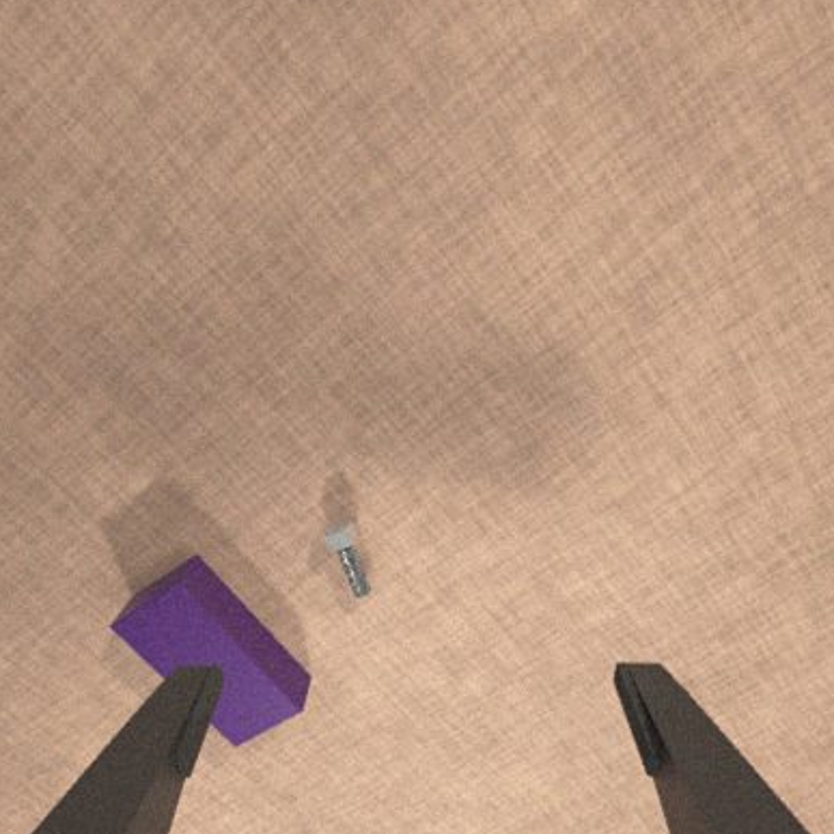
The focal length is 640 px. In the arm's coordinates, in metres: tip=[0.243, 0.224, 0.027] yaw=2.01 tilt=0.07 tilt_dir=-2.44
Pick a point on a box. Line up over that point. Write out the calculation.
Box: pixel (216, 632)
Going straight down, the gripper lands at: (424, 469)
Offset right in the picture ≈ -0.085 m
Offset up in the picture ≈ -0.062 m
Picture right, in the arm's axes = (cos(yaw), sin(yaw)) = (cos(2.01), sin(2.01)) = (-0.425, 0.905)
Picture up, in the arm's axes = (-sin(yaw), cos(yaw)) = (-0.905, -0.425)
Move = offset right × picture right + offset up × picture up = -0.085 × (-0.425, 0.905) + (-0.062) × (-0.905, -0.425) = (0.092, -0.051) m
Target = tip + move = (0.243, 0.224) + (0.092, -0.051) = (0.335, 0.173) m
Length of the move = √(0.092² + (-0.051)²) = 0.105 m
Lined up before moving (within 0.02 m)? 0.105 ≥ 0.02, so no
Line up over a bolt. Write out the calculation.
Bolt: pixel (348, 552)
Going straight down, the gripper lands at: (424, 469)
Offset right in the picture ≈ -0.031 m
Offset up in the picture ≈ -0.032 m
Picture right, in the arm's axes = (cos(yaw), sin(yaw)) = (cos(2.01), sin(2.01)) = (-0.425, 0.905)
Picture up, in the arm's axes = (-sin(yaw), cos(yaw)) = (-0.905, -0.425)
Move = offset right × picture right + offset up × picture up = -0.031 × (-0.425, 0.905) + (-0.032) × (-0.905, -0.425) = (0.042, -0.014) m
Target = tip + move = (0.243, 0.224) + (0.042, -0.014) = (0.285, 0.210) m
Length of the move = √(0.042² + (-0.014)²) = 0.044 m
Lined up before moving (within 0.02 m)? 0.044 ≥ 0.02, so no
